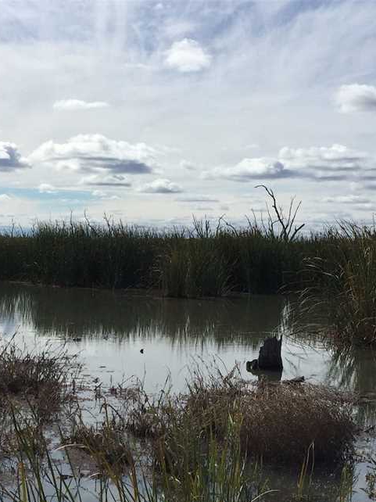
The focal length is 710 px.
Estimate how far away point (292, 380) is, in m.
6.262
